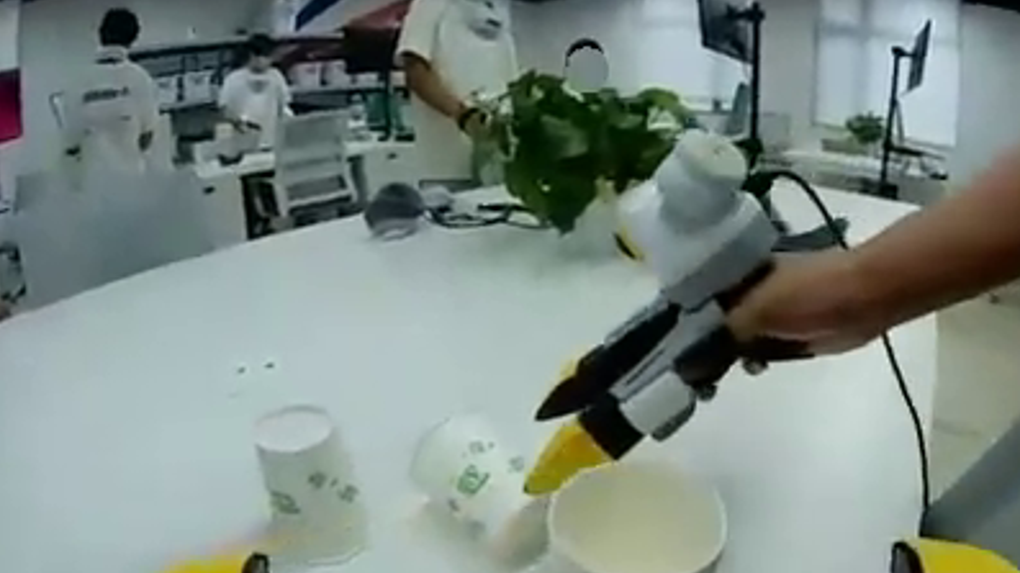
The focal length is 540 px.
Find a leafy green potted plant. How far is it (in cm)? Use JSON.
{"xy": [571, 145], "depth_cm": 77.8}
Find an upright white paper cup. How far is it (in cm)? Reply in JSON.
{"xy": [635, 561], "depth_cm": 19.7}
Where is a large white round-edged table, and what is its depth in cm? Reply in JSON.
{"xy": [129, 432], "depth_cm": 38.0}
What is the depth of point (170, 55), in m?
3.388
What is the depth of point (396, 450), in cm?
41.0
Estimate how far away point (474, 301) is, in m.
0.719
